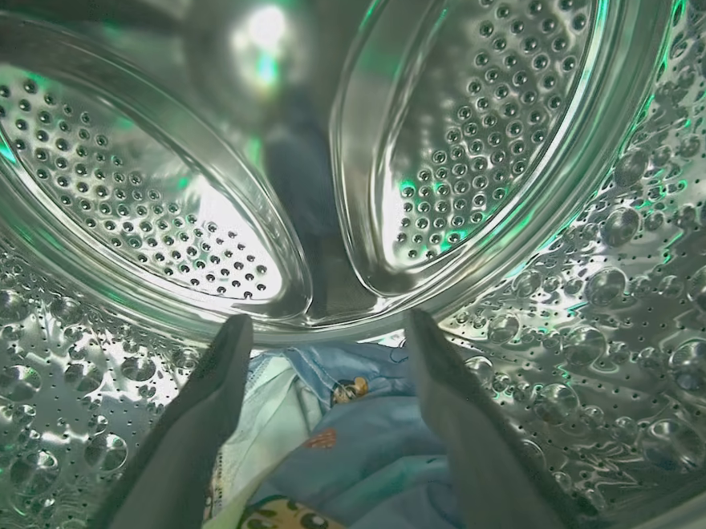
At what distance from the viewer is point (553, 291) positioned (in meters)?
0.242

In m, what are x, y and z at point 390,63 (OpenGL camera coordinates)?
(0.022, 0.117, -0.233)

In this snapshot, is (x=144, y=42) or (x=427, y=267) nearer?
(x=144, y=42)

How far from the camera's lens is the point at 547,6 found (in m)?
0.229

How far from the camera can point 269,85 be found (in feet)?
0.742

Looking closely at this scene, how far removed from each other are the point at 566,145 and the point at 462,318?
0.128 metres

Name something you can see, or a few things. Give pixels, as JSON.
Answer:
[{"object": "drum", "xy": [6, 353]}, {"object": "clothes", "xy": [359, 458]}]

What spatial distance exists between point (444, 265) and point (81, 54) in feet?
0.883

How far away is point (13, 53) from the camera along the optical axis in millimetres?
204

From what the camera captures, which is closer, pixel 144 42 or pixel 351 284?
pixel 144 42

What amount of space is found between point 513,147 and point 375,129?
0.091 meters

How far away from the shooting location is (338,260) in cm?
29.7

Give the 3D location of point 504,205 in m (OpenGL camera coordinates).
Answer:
(0.102, 0.039, -0.273)

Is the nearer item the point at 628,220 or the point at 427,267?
the point at 628,220

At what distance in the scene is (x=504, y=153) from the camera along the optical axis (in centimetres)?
26.8

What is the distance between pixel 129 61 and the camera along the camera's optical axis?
215mm

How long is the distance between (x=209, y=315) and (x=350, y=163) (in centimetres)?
16.8

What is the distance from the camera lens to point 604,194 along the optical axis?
23.3cm
